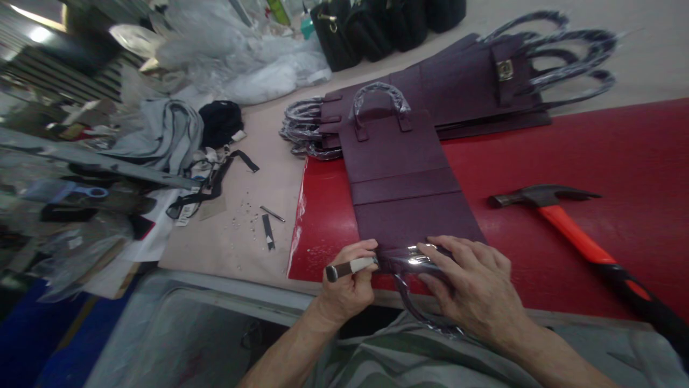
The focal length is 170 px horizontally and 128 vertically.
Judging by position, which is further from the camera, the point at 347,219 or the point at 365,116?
the point at 365,116

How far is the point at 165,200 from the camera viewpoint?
537 millimetres

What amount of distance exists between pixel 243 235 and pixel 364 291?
0.34 metres

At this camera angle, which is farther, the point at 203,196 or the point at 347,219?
the point at 203,196

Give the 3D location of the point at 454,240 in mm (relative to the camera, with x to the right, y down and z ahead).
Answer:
(165, 86, 238)

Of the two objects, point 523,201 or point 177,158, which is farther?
point 177,158

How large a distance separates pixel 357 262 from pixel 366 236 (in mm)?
99

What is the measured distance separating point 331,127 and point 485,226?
37.0cm

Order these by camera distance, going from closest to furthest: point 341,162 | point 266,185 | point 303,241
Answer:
point 303,241
point 341,162
point 266,185

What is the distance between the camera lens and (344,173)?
0.38 m

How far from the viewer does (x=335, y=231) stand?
13.08 inches

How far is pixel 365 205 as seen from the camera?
32.9 centimetres

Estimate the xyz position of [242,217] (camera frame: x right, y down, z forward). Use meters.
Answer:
(-0.254, 0.084, 0.458)

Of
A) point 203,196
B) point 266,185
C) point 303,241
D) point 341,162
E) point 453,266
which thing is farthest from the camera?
point 203,196

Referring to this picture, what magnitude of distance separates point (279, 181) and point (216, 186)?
0.782ft

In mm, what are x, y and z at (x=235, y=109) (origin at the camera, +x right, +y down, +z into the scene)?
(-379, -420, 638)

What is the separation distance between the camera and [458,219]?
0.902 ft

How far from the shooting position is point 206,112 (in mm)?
610

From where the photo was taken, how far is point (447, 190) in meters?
0.30

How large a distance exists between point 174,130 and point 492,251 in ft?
2.71

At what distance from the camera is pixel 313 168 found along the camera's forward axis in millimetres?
417

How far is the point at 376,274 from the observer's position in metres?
0.28

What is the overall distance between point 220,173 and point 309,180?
1.187 ft
